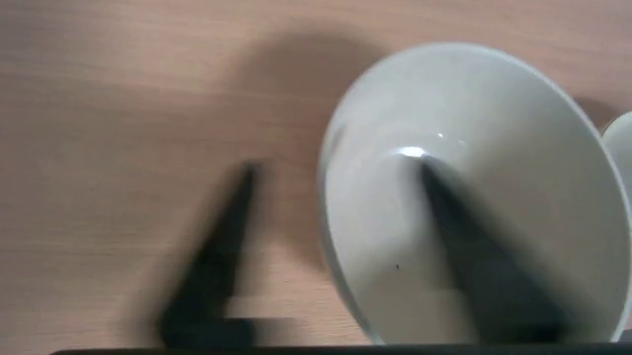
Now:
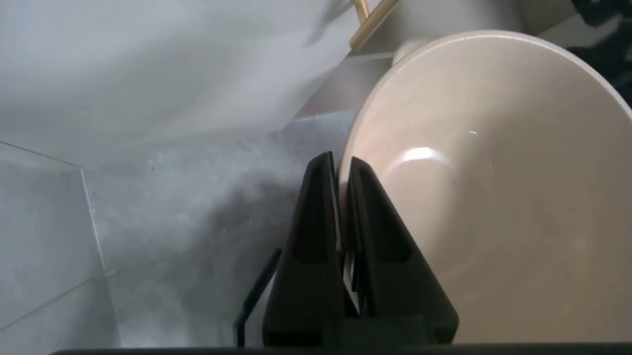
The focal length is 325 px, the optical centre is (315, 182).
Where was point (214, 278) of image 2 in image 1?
out of view
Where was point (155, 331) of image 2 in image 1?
out of view
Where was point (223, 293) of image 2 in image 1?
out of view
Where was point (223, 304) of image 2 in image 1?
out of view
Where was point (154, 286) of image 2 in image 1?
out of view
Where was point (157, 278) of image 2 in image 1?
out of view
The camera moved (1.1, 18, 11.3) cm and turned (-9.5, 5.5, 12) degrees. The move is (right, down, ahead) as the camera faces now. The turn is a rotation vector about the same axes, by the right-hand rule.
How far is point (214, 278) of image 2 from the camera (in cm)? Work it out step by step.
Same point in image 1: out of view, so can't triangulate
Depth ≈ 74.0 cm
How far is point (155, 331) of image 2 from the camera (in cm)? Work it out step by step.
Same point in image 1: out of view, so can't triangulate
Depth ≈ 69.7 cm
